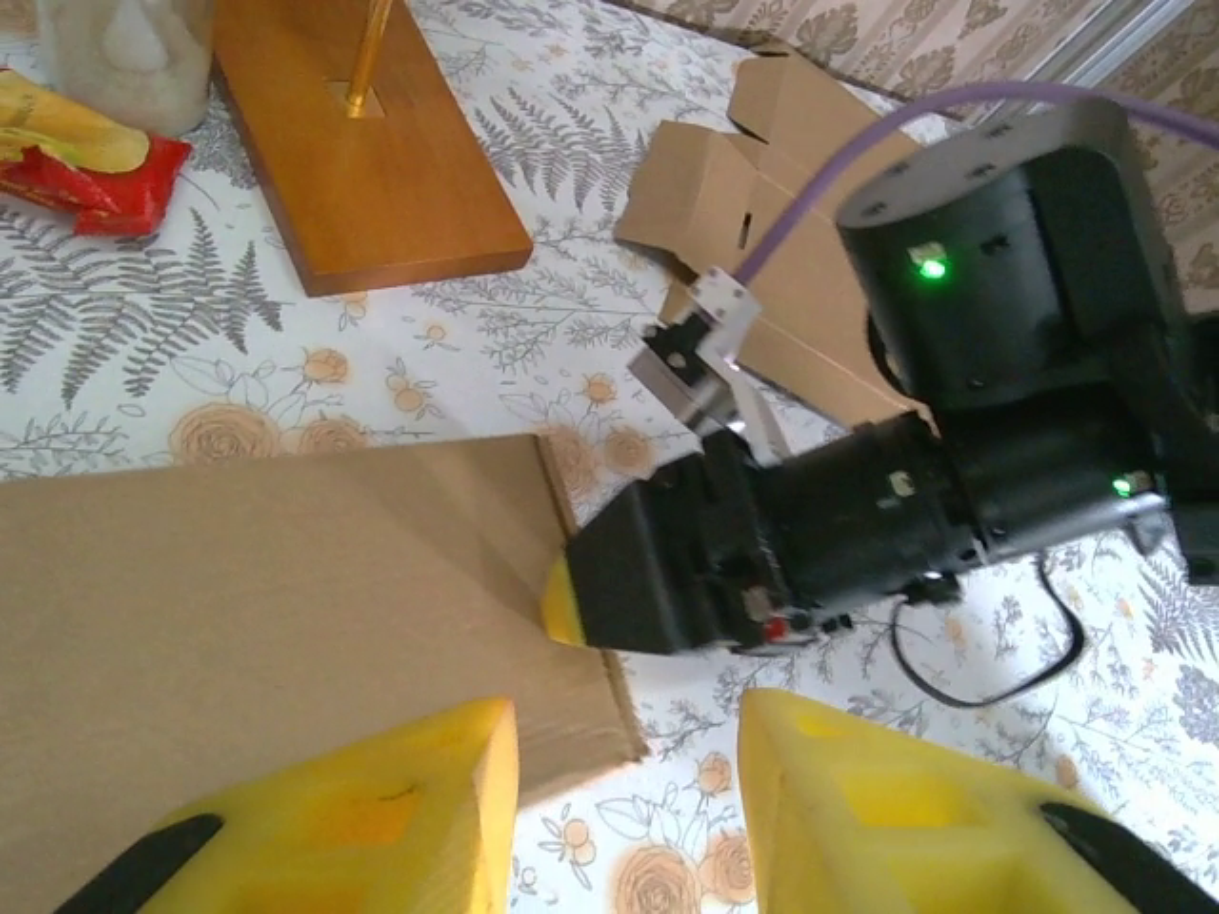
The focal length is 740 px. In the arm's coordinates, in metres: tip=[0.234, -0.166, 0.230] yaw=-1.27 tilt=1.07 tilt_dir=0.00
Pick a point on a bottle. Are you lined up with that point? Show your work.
Bottle: pixel (134, 58)
Where the gripper would land, going straight down: (338, 840)
Offset right in the picture: about -0.142 m
Offset up in the picture: about 0.281 m
Picture right, in the arm's axes = (cos(yaw), sin(yaw)) = (cos(-1.27), sin(-1.27)) = (0.296, -0.955)
Picture up, in the arm's axes = (-sin(yaw), cos(yaw)) = (0.955, 0.296)
Move = offset right * picture right + offset up * picture up = -0.142 * (0.296, -0.955) + 0.281 * (0.955, 0.296) = (0.226, 0.219) m
New position = tip + move = (0.234, -0.166) + (0.226, 0.219) = (0.460, 0.053) m
Length of the move = sqrt(0.226^2 + 0.219^2) = 0.315 m
Lined up (within 0.02 m)? 0.315 >= 0.02, so no
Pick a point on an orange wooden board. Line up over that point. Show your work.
Orange wooden board: pixel (383, 200)
Where the gripper would land, going straight down: (338, 840)
Offset right in the picture: about -0.034 m (as if seen from straight overhead; perspective puts the point's pixel right of the landing spot)
Offset up in the picture: about 0.280 m
Picture right, in the arm's axes = (cos(yaw), sin(yaw)) = (cos(-1.27), sin(-1.27)) = (0.296, -0.955)
Picture up, in the arm's axes = (-sin(yaw), cos(yaw)) = (0.955, 0.296)
Move = offset right * picture right + offset up * picture up = -0.034 * (0.296, -0.955) + 0.280 * (0.955, 0.296) = (0.257, 0.115) m
New position = tip + move = (0.234, -0.166) + (0.257, 0.115) = (0.491, -0.051) m
Length of the move = sqrt(0.257^2 + 0.115^2) = 0.282 m
Lined up already (within 0.02 m)? 0.282 >= 0.02, so no
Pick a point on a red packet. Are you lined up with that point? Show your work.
Red packet: pixel (69, 160)
Where the gripper would land, going straight down: (338, 840)
Offset right in the picture: about -0.147 m
Offset up in the picture: about 0.224 m
Picture right, in the arm's axes = (cos(yaw), sin(yaw)) = (cos(-1.27), sin(-1.27)) = (0.296, -0.955)
Picture up, in the arm's axes = (-sin(yaw), cos(yaw)) = (0.955, 0.296)
Move = offset right * picture right + offset up * picture up = -0.147 * (0.296, -0.955) + 0.224 * (0.955, 0.296) = (0.170, 0.207) m
New position = tip + move = (0.234, -0.166) + (0.170, 0.207) = (0.404, 0.041) m
Length of the move = sqrt(0.170^2 + 0.207^2) = 0.268 m
Lined up (within 0.02 m)? 0.268 >= 0.02, so no
